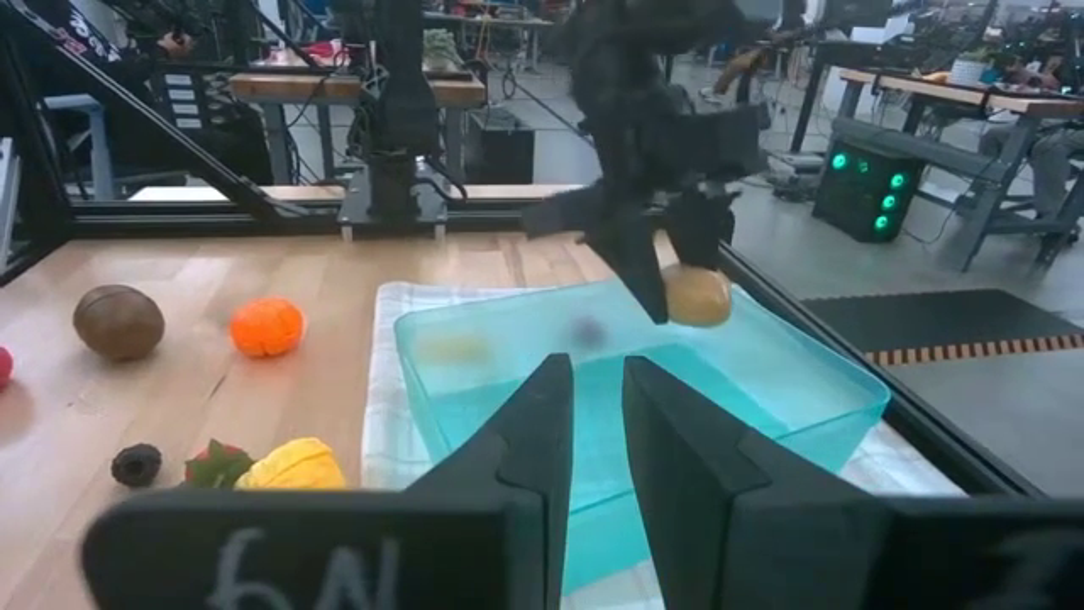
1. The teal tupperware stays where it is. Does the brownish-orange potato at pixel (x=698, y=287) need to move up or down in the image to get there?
down
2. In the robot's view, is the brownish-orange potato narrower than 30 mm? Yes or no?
no
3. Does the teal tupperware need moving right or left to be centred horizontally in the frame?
left
